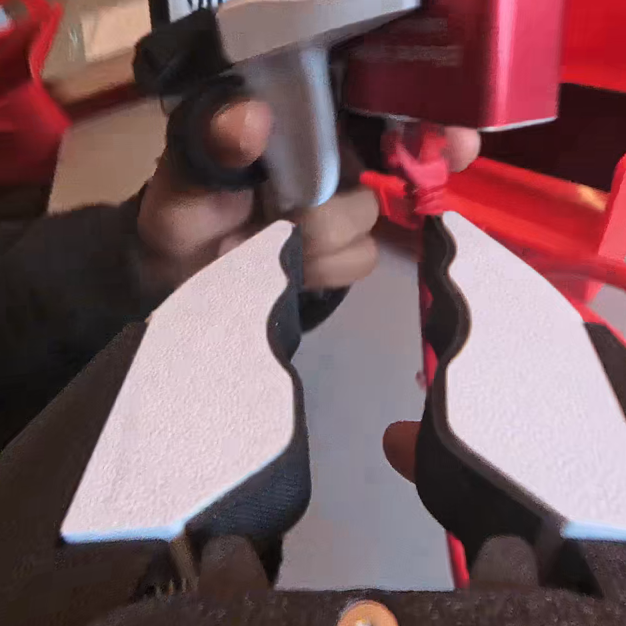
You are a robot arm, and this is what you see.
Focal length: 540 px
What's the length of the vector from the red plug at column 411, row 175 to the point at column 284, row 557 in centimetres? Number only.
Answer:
19.2
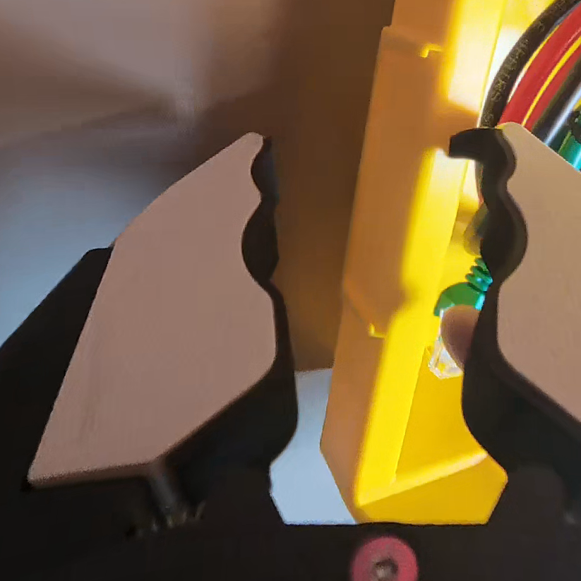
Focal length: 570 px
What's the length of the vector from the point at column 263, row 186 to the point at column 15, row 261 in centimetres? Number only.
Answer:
8.5
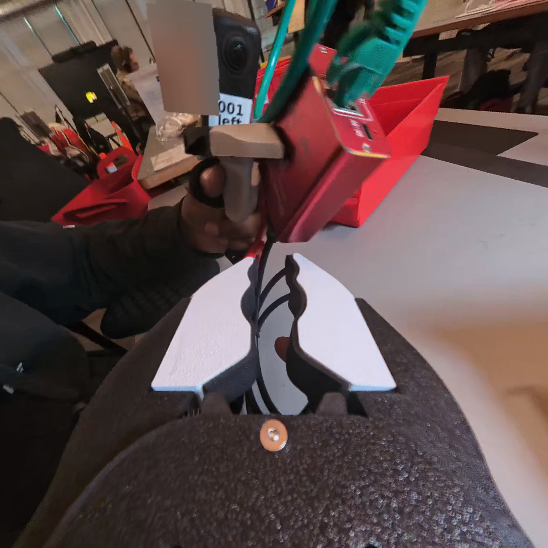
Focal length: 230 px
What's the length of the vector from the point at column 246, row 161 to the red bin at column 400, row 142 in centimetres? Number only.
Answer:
29.0
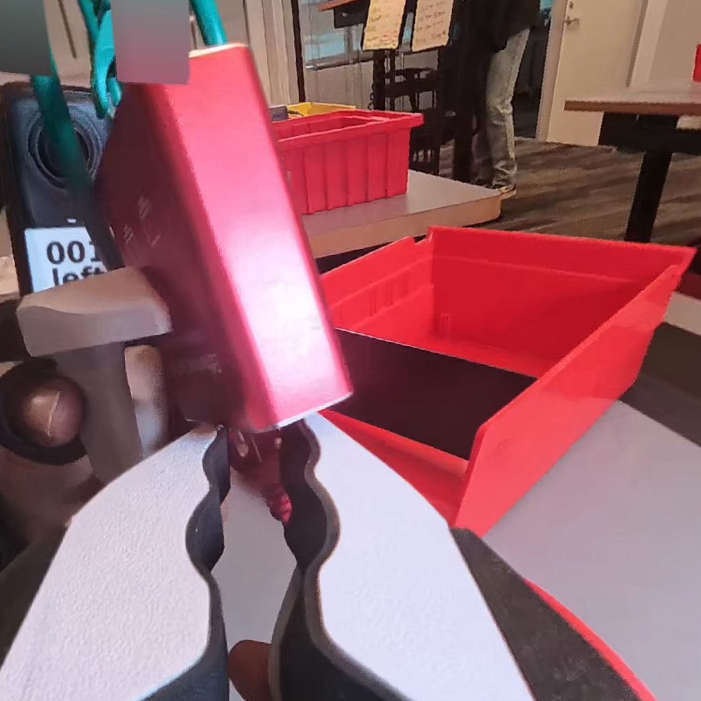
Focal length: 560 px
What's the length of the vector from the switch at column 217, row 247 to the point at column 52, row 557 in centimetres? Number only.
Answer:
5.8
